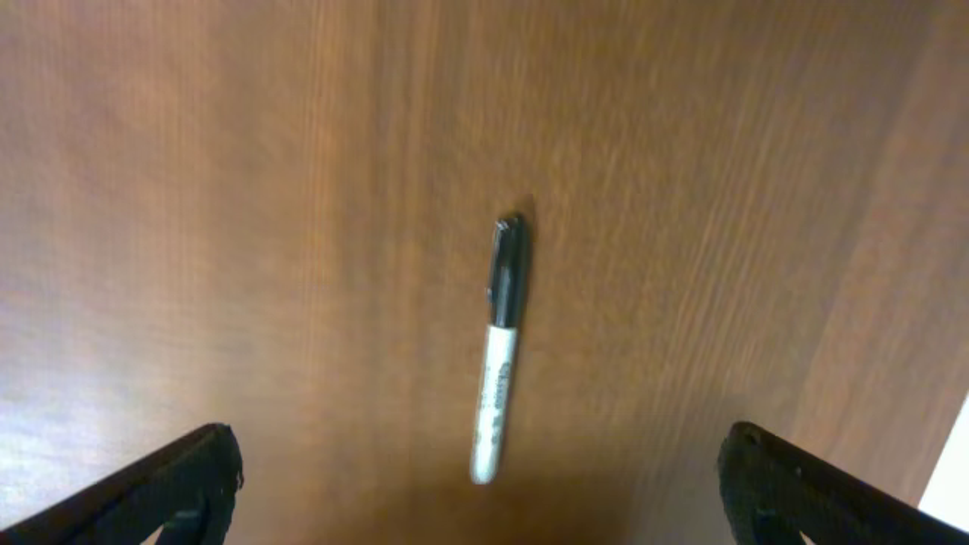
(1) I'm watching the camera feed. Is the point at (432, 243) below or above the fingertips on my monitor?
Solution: above
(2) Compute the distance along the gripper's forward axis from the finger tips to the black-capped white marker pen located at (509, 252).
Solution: about 0.128 m
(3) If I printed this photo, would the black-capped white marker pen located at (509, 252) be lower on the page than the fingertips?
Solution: no
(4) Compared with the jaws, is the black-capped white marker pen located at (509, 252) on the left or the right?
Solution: right
